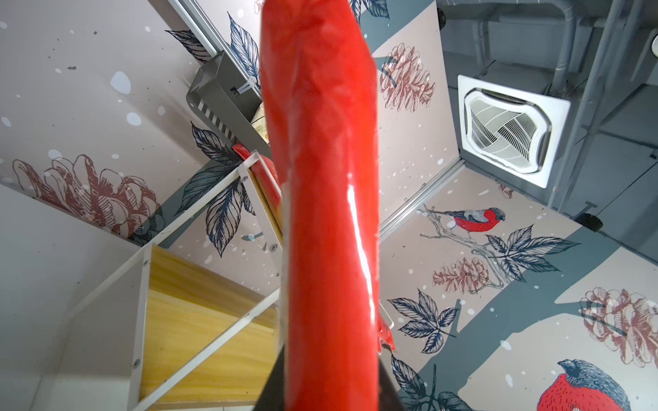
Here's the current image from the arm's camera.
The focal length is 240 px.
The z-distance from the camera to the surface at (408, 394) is 711 millimetres.
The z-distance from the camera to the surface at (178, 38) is 434 millimetres.
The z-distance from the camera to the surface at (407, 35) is 639 millimetres.
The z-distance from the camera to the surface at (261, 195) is 301 millimetres.
